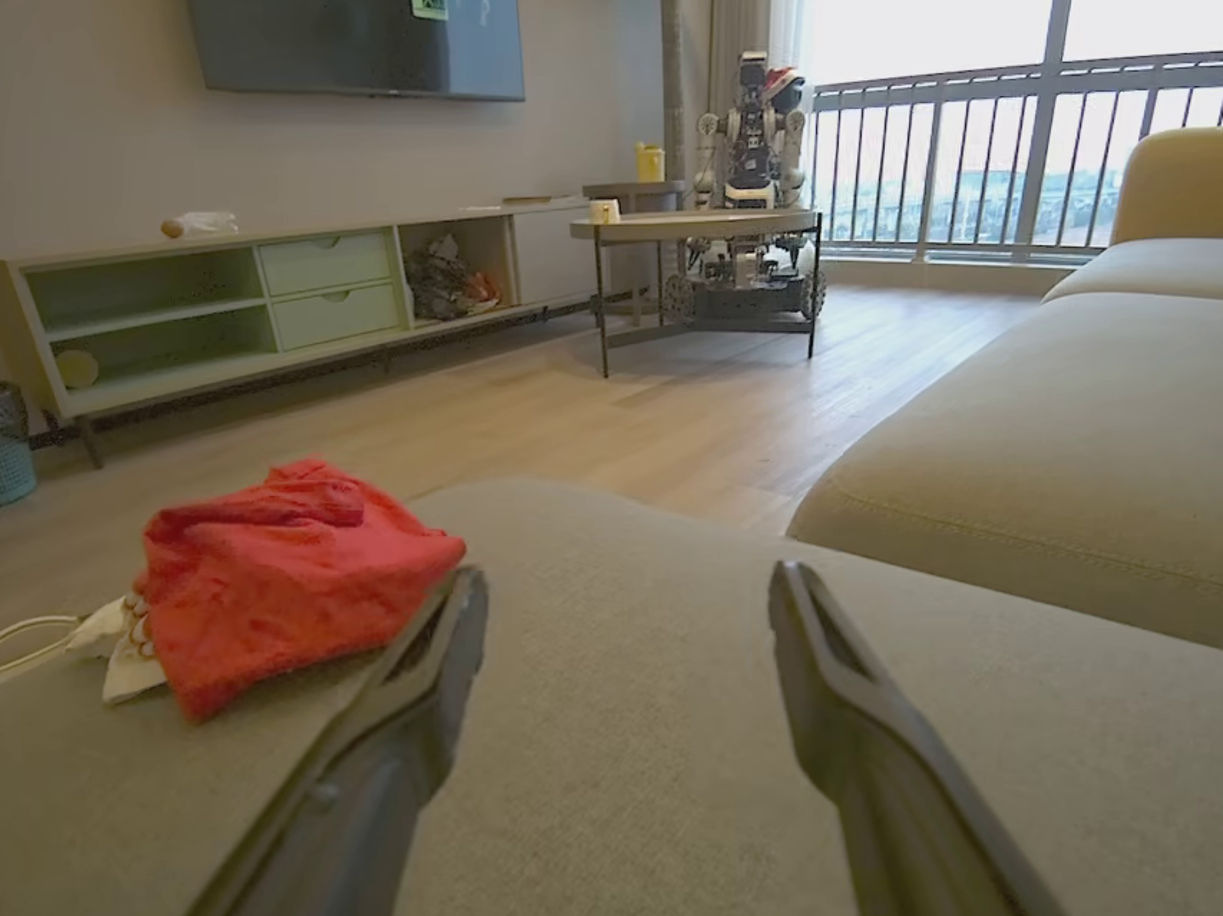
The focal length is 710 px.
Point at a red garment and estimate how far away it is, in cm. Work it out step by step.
Pixel: (298, 565)
Opposite edges: (150, 628), (417, 519)
Span in pixels = sqrt((417 - 150)^2 + (628 - 519)^2) = 288 px
Real span ≈ 14.6 cm
Distance = focal length * real span / span in pixels = 710 * 14.6 / 288 = 36.0 cm
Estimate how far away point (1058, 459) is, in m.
0.58
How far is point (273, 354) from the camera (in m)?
2.04
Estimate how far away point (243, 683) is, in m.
0.31
